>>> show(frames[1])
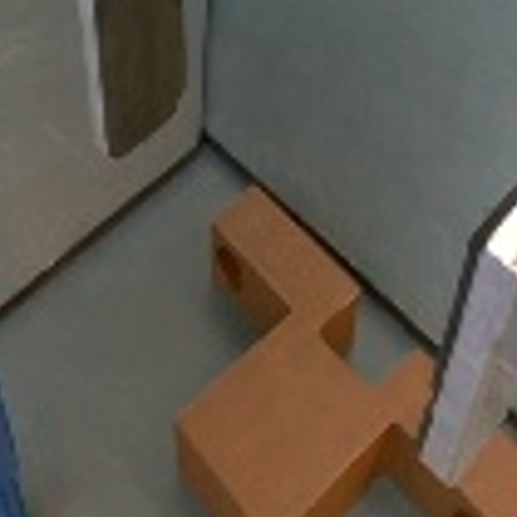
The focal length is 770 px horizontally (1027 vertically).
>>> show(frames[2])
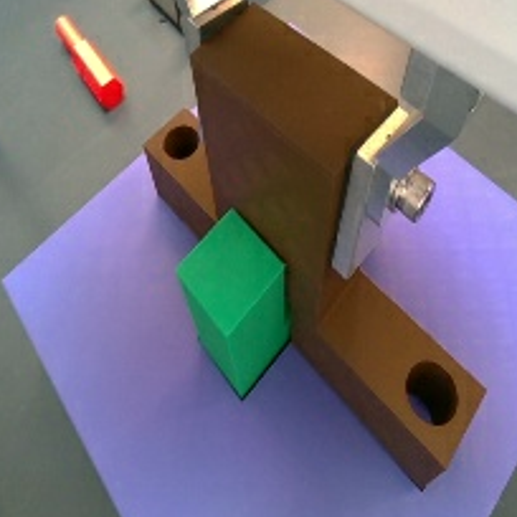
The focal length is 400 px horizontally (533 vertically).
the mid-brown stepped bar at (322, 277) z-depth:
14.9cm
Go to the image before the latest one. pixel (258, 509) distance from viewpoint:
29.3cm
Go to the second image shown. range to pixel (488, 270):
20.5cm
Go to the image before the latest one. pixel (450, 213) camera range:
37.9cm
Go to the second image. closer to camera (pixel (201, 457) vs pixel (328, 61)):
pixel (328, 61)
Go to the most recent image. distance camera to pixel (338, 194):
12.0cm
